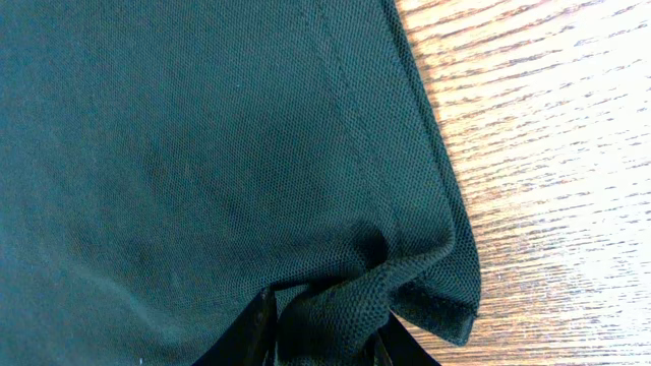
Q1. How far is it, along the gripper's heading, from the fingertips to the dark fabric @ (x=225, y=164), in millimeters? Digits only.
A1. 28

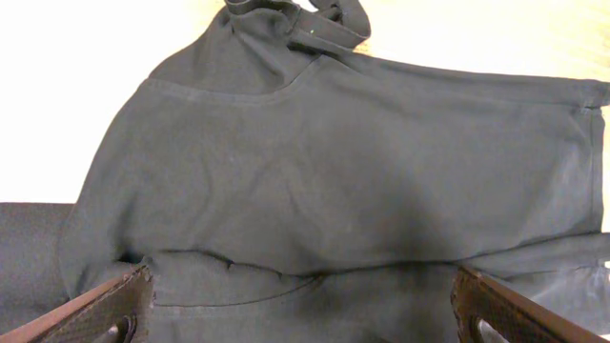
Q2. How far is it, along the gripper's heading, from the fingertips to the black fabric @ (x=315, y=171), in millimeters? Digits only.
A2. 175

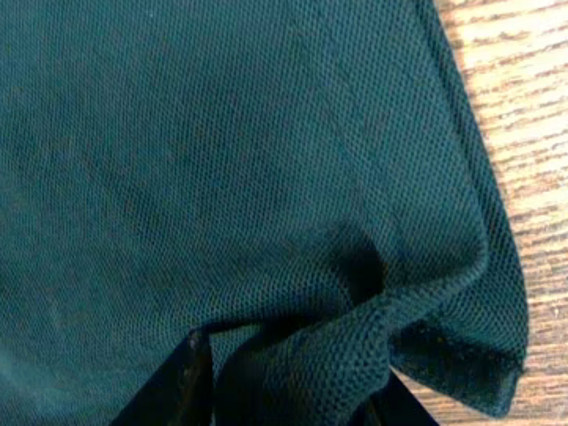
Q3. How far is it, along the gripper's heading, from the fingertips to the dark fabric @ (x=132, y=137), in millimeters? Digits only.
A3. 27

